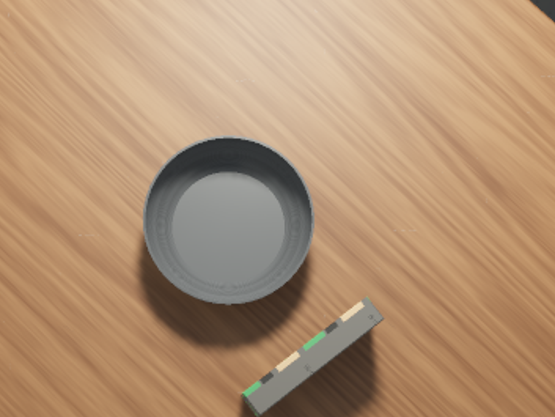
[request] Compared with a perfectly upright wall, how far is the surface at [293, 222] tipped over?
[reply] around 46°
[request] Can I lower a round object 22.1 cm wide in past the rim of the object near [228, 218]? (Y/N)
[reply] N
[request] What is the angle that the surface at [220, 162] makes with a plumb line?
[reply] around 46°
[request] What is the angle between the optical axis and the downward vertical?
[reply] around 12°
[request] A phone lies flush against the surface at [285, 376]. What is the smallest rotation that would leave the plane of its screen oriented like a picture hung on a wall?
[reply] around 90°
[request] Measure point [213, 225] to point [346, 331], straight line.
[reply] around 12.6 cm
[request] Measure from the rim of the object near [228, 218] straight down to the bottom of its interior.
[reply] around 2.8 cm
